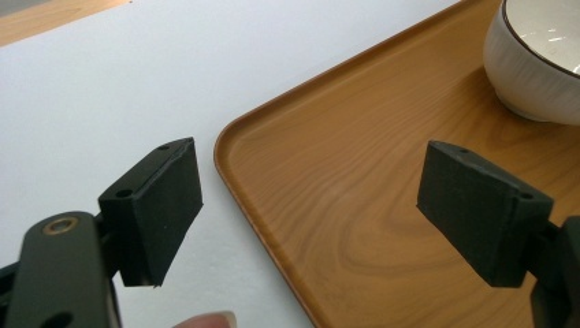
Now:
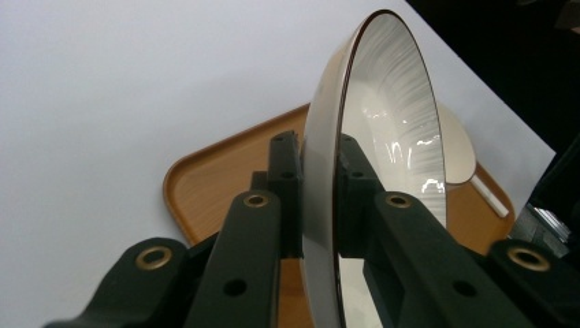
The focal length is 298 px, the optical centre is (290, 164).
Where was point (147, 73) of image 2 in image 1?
[204, 48]
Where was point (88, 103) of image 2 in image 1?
[152, 85]
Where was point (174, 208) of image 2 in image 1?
[228, 175]
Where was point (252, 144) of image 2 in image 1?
[316, 98]
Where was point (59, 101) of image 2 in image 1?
[129, 88]
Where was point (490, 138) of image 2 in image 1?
out of view
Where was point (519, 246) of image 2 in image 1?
on the gripper
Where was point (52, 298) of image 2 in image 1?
hidden
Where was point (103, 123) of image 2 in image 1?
[164, 101]
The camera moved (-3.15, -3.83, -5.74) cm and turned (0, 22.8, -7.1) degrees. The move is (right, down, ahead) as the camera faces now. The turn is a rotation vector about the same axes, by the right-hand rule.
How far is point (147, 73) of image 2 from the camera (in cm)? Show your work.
Same point in image 1: (204, 48)
Lens distortion: small
Corrected for the turn = (204, 48) rotated by (0, -22.8, 7.1) degrees = (71, 2)
Shift in x = 71 - 147 = -76 px
Pixels from centre = 71 - 290 = -219 px
Depth = (focal length · move right - pixels from centre · move ahead) / shift = (298 · (-3.15) - (-219) · (-5.74)) / (-76) = (-938.7 - 1257.06) / (-76) = -2195.76 / (-76) = 28.9 cm
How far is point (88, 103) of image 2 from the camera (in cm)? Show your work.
Same point in image 1: (152, 85)
Lens distortion: small
Corrected for the turn = (152, 85) rotated by (0, -22.8, 7.1) degrees = (-19, 28)
Shift in x = -19 - 88 = -107 px
Pixels from centre = -19 - 290 = -309 px
Depth = (focal length · move right - pixels from centre · move ahead) / shift = (298 · (-3.15) - (-309) · (-5.74)) / (-107) = (-938.7 - 1773.66) / (-107) = -2712.36 / (-107) = 25.3 cm
